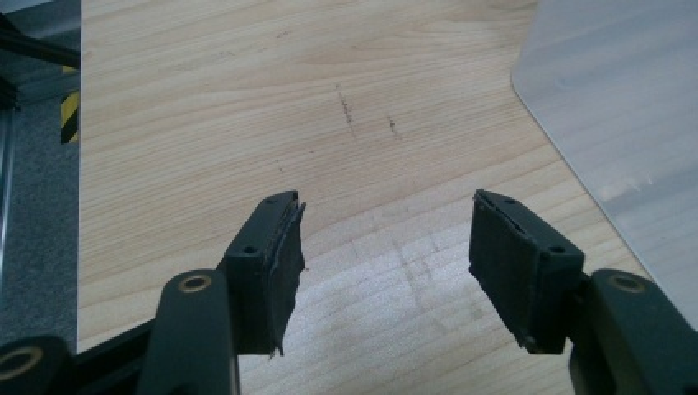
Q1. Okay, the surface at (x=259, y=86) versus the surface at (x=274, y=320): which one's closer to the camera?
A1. the surface at (x=274, y=320)

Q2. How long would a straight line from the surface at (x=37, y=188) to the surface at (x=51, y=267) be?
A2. 24.2 centimetres

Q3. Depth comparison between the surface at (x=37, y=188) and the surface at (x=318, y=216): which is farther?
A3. the surface at (x=37, y=188)

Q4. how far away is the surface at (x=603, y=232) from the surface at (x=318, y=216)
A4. 12.9 centimetres

